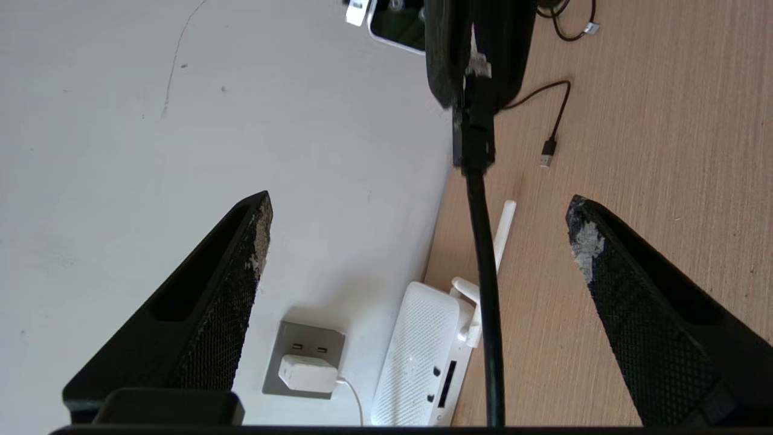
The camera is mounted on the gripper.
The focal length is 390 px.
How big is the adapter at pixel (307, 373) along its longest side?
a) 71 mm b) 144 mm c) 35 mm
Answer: a) 71 mm
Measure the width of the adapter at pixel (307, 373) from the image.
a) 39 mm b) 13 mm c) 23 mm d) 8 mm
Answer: a) 39 mm
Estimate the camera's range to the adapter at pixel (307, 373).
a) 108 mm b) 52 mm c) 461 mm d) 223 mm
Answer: c) 461 mm
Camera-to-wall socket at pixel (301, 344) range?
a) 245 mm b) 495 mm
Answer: b) 495 mm
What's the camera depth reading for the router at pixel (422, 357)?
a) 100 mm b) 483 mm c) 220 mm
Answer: b) 483 mm
